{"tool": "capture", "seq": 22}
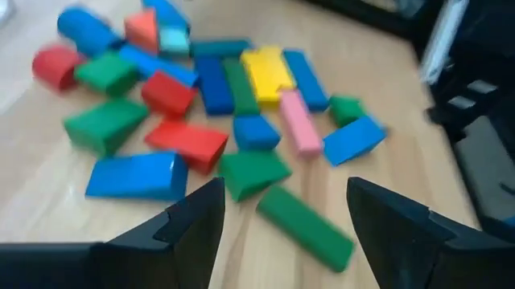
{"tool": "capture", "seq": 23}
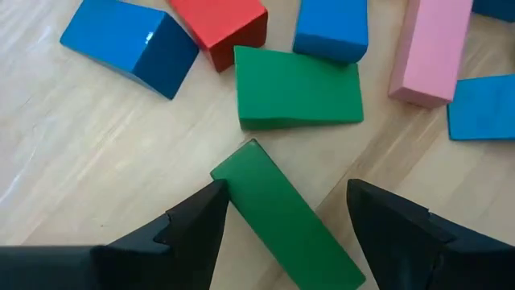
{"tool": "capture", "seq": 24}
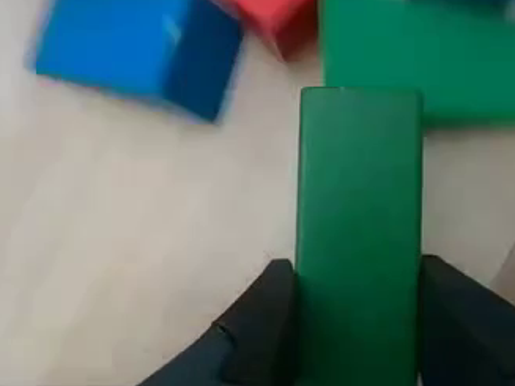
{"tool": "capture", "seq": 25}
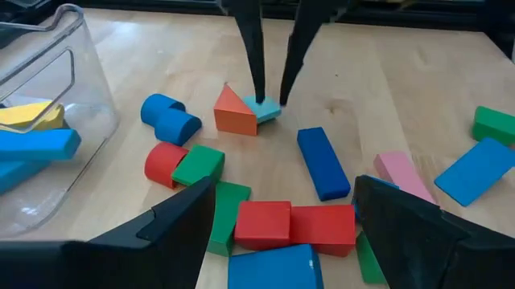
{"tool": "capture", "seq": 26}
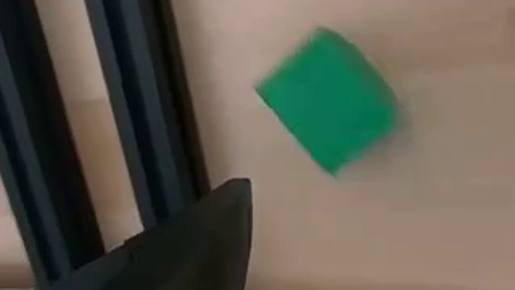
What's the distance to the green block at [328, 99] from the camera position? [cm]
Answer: 16.3 cm
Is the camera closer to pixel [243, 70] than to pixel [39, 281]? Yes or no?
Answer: yes
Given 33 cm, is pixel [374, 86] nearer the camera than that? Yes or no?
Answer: yes
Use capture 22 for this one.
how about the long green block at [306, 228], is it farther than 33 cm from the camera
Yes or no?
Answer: no
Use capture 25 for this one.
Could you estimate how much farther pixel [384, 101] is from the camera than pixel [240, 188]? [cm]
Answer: 8.4 cm
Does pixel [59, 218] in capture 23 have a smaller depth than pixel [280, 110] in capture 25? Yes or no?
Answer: yes
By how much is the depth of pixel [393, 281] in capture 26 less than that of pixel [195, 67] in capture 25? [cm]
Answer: 14.9 cm
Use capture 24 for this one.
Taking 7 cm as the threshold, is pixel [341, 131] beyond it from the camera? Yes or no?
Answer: yes
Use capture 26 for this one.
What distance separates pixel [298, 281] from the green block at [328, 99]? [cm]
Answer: 8.3 cm
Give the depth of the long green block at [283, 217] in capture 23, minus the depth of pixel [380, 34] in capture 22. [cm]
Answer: -35.1 cm
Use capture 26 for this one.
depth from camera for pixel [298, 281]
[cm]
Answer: 21.0 cm
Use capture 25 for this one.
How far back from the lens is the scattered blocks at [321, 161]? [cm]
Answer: 22.6 cm
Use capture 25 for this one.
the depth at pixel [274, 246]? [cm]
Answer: 17.7 cm
